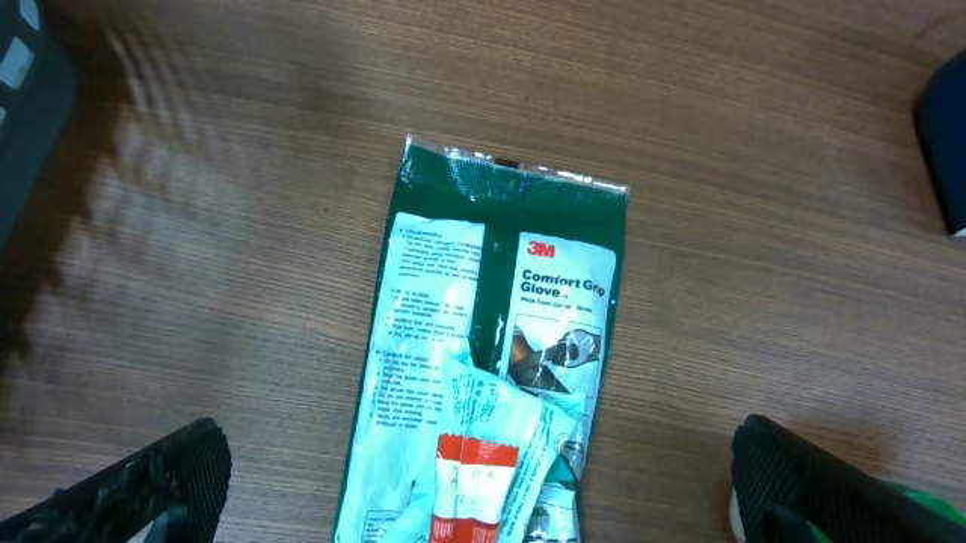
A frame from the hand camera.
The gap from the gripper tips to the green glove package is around 17 cm.
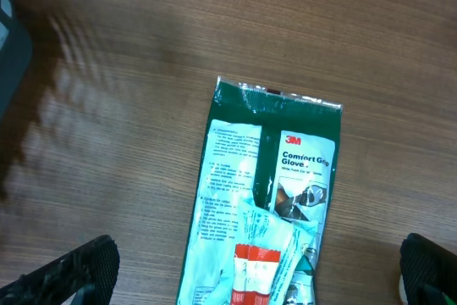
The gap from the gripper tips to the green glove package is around 17 cm.
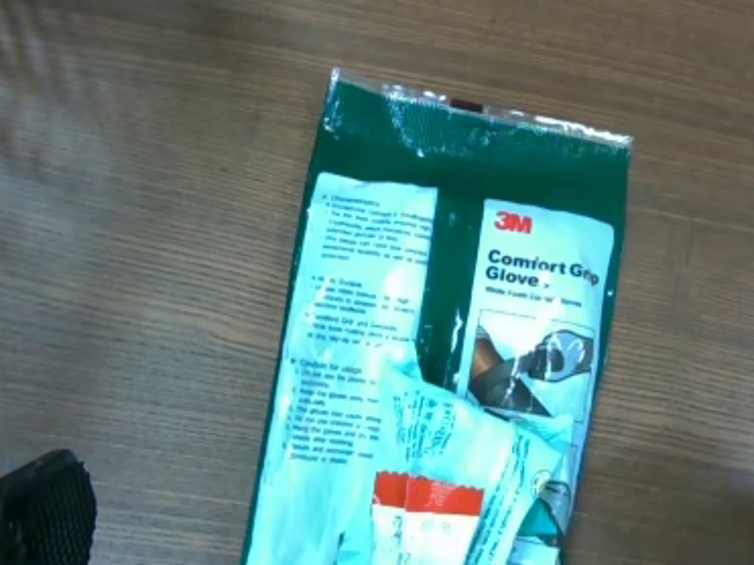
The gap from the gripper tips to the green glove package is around 17 cm.
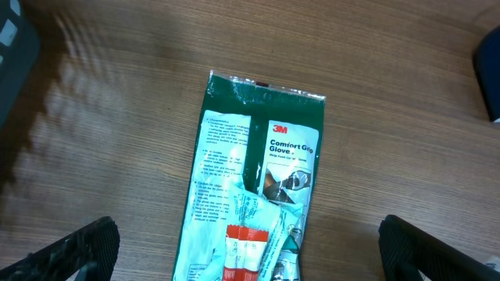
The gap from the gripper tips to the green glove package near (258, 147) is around 18 cm.
